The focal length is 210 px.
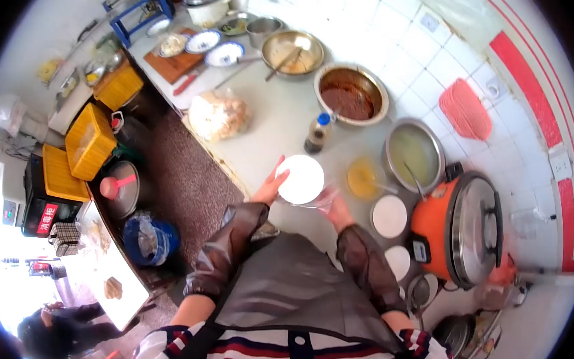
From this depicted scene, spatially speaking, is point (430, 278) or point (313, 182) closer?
point (313, 182)

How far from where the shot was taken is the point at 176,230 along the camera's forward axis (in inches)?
51.57

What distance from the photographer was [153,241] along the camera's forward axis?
3.507ft

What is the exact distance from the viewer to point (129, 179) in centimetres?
103.4

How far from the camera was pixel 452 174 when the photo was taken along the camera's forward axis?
1.645 ft

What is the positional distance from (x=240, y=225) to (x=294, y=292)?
183mm

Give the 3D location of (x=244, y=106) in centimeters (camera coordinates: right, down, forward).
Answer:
(-13.8, -24.3, 63.5)

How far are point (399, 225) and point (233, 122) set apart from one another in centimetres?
64.0

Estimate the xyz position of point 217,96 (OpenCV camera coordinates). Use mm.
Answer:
(-236, -286, 633)

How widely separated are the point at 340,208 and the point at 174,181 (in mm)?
1327

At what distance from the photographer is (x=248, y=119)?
67.6 centimetres

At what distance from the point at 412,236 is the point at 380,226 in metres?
0.14

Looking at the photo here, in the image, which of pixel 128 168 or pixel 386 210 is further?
pixel 128 168

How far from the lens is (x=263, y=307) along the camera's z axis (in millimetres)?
221

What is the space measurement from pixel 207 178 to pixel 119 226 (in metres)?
0.75

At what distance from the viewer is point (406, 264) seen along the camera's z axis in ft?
1.90

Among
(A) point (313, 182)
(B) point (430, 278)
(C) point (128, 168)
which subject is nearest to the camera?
(A) point (313, 182)

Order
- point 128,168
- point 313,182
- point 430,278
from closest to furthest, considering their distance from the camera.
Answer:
point 313,182, point 430,278, point 128,168

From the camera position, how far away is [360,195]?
0.62 meters

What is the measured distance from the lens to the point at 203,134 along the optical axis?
63.0cm

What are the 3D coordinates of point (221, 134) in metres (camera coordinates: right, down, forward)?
(-0.216, -0.148, 0.638)

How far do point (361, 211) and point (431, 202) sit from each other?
0.24 metres

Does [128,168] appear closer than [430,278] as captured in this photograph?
No
